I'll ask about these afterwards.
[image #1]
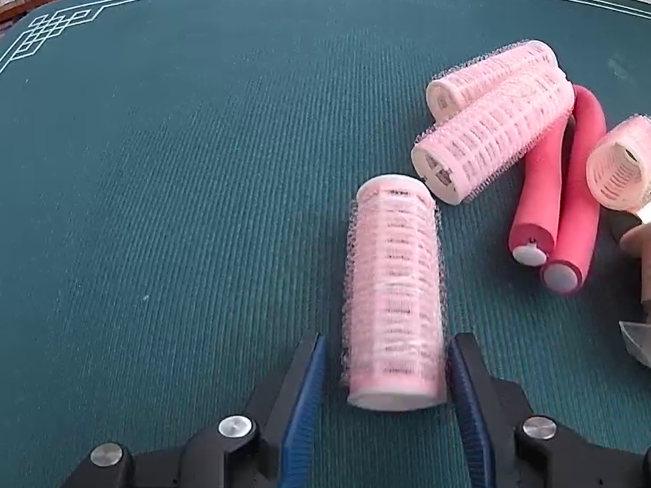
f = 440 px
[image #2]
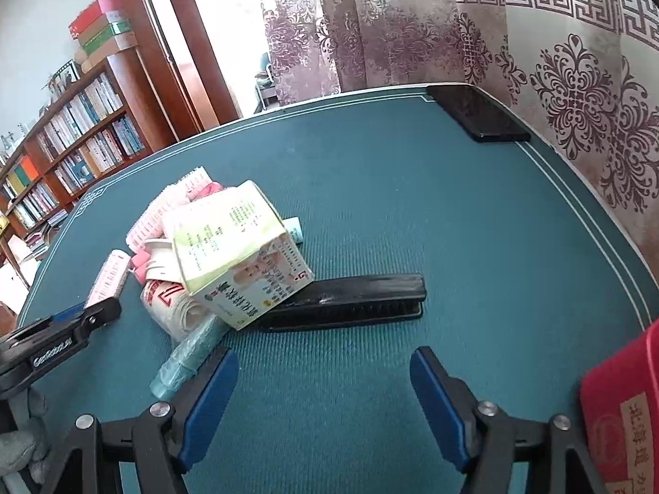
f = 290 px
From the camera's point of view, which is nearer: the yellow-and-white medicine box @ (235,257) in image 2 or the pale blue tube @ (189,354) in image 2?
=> yellow-and-white medicine box
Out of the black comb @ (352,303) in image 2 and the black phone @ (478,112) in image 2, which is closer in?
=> black comb
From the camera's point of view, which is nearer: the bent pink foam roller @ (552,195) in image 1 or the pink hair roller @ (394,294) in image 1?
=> pink hair roller
